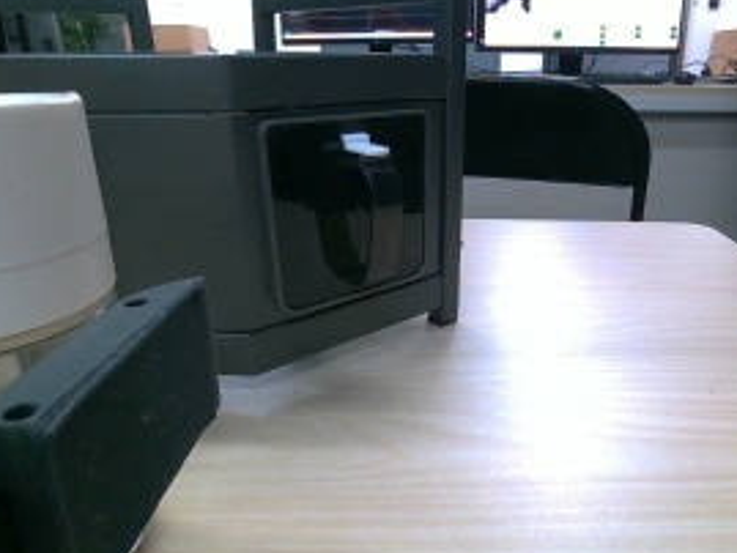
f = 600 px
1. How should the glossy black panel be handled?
Touch it gently and avoid hard or gritty contact, since a shiny surface can scratch and smudge easily.
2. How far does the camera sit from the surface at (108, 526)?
~7.0 cm.
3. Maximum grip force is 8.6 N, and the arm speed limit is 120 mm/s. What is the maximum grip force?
8.6 N
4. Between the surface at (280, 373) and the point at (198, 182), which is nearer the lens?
The point at (198, 182).
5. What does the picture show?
A dark grey boxy unit with a glossy black front panel stands on a table, with a black chair and monitors behind it.
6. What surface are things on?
A light wood-grain table
